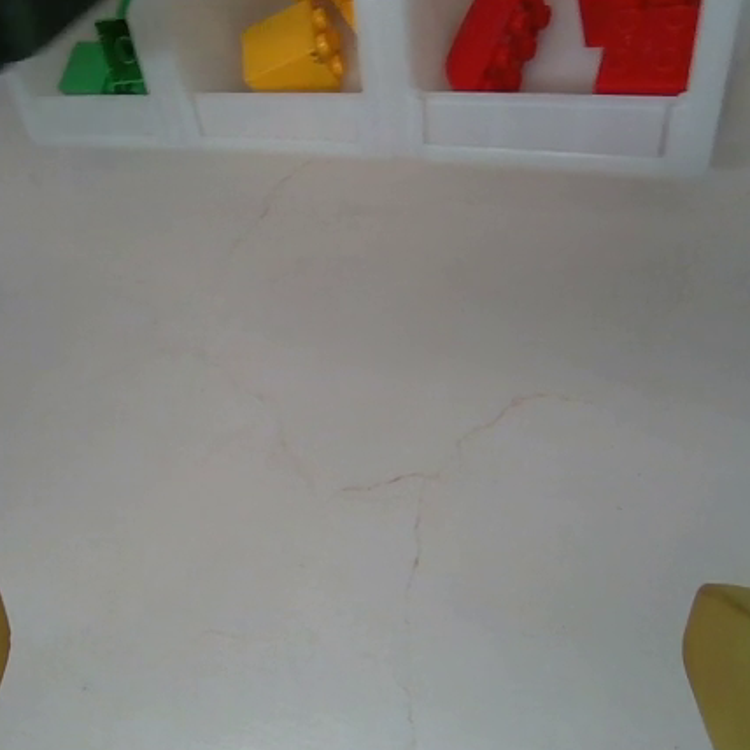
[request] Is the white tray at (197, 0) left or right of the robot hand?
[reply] Left.
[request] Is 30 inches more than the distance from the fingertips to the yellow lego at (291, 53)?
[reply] Yes.
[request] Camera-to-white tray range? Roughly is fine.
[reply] ~13 inches.
